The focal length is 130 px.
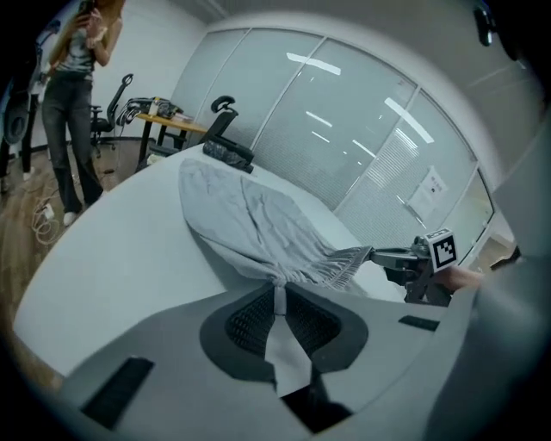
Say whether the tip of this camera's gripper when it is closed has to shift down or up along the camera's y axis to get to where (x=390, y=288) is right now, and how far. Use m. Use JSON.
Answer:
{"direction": "down", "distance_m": 0.238}

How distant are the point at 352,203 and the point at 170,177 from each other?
1311 millimetres

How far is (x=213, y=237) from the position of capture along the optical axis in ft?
0.61

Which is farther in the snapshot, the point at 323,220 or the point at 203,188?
the point at 323,220

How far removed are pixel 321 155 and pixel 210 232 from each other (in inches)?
47.34

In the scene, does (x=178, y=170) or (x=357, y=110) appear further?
(x=357, y=110)

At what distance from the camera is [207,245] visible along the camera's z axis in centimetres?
18.7

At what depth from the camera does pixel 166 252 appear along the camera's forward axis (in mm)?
140

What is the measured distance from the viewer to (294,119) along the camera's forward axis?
1051 millimetres

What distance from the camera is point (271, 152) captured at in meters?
1.23

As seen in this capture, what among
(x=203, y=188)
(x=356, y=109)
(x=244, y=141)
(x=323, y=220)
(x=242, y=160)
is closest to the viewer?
(x=203, y=188)

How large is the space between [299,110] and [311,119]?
14.8cm

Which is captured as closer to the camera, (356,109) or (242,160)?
(242,160)

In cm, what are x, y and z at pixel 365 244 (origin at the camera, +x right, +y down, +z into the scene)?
(92.8, 25.1, 118.8)

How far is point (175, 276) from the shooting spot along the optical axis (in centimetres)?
12.6

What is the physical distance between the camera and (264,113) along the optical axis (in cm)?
111.0

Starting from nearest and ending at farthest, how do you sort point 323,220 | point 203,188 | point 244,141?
point 203,188 < point 323,220 < point 244,141

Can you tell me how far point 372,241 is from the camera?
1157mm

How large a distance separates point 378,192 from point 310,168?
0.68m

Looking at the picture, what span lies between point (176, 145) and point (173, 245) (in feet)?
4.52

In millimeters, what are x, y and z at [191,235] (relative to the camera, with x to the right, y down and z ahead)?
(-133, 25, 184)

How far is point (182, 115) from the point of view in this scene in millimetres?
1009

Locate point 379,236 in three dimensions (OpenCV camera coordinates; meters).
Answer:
(1.049, 0.167, 1.118)

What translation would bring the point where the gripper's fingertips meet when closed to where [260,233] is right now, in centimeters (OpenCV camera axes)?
(-3.7, -2.8, 12.6)

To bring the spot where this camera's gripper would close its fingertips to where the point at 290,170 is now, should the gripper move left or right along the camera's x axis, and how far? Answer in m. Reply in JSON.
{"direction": "right", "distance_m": 0.134}

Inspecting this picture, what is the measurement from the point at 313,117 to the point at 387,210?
1.12m

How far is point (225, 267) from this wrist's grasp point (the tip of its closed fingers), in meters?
0.10
